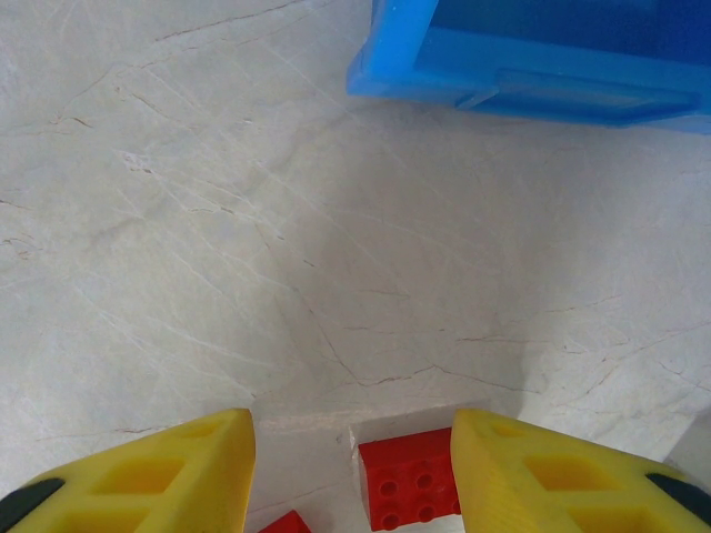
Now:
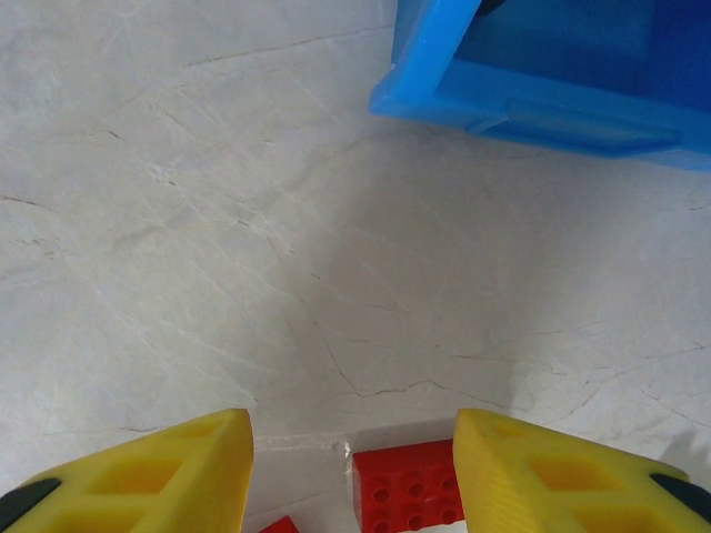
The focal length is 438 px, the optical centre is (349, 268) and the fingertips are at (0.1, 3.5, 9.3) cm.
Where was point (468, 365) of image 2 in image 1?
[476, 348]
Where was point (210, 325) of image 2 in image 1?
[199, 320]
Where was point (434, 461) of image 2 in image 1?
[442, 451]
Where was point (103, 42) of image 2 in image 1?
[59, 19]
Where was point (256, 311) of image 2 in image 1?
[247, 303]
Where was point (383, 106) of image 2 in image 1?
[359, 85]
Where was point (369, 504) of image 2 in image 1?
[376, 497]
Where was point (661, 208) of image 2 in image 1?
[682, 170]
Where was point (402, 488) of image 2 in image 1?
[410, 479]
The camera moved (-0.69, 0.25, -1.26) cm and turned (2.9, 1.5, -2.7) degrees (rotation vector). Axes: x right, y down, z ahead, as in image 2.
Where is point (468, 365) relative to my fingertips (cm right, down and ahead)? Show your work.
In image 1: (476, 348)
Lens distortion: small
Corrected for the turn = (476, 348) rotated by (-2.9, -1.5, 2.7) degrees = (461, 376)
Disparity in y = 376 - 365 = 11 px
Pixels from centre = 376 - 268 = 108 px
Depth = (focal length * move down - pixels from centre * move ahead) / disparity = (438 * 0.25 - 108 * (-1.26)) / 11 = (109.5 - (-136.08)) / 11 = 245.58 / 11 = 22.3 cm
Right of the camera = (x - centre x) * depth / focal length = (468 - 349) * 22.3 / 438 = 6.1 cm
Down from the camera = (y - centre y) * depth / focal length = (365 - 268) * 22.3 / 438 = 4.9 cm
From the fingertips = (right, down, depth) - fingertips = (6.1, 4.9, 22.3) - (0.1, 3.5, 9.3) = (6.0, 1.4, 13.0) cm
Between the fingers? no
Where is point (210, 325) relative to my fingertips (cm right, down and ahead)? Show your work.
In image 1: (199, 320)
Lens distortion: small
Corrected for the turn = (199, 320) rotated by (-2.9, -1.5, 2.7) degrees = (182, 336)
Disparity in x = 182 - 210 = -28 px
Pixels from centre = 182 - 349 = -167 px
Depth = (focal length * move right - pixels from centre * move ahead) / disparity = (438 * (-0.69) - (-167) * (-1.26)) / (-28) = (-302.22 - 210.42) / (-28) = -512.64 / (-28) = 18.3 cm
Right of the camera = (x - centre x) * depth / focal length = (210 - 349) * 18.3 / 438 = -5.8 cm
Down from the camera = (y - centre y) * depth / focal length = (325 - 268) * 18.3 / 438 = 2.4 cm
From the fingertips = (right, down, depth) - fingertips = (-5.8, 2.4, 18.3) - (0.1, 3.5, 9.3) = (-5.9, -1.1, 9.0) cm
Between the fingers? no
